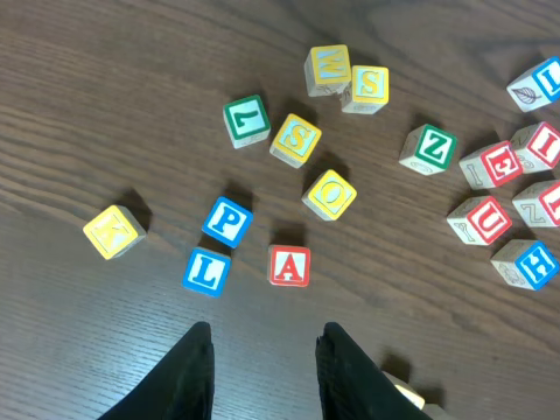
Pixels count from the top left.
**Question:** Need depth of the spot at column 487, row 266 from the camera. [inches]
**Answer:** 13.5in

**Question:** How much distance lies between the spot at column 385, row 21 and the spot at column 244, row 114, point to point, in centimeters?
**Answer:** 16.3cm

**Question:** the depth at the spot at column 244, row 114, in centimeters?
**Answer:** 29.1cm

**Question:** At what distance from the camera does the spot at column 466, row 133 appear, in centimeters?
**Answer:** 34.7cm

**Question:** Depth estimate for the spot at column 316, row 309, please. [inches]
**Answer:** 12.7in

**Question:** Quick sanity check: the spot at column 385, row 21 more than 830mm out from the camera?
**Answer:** nope

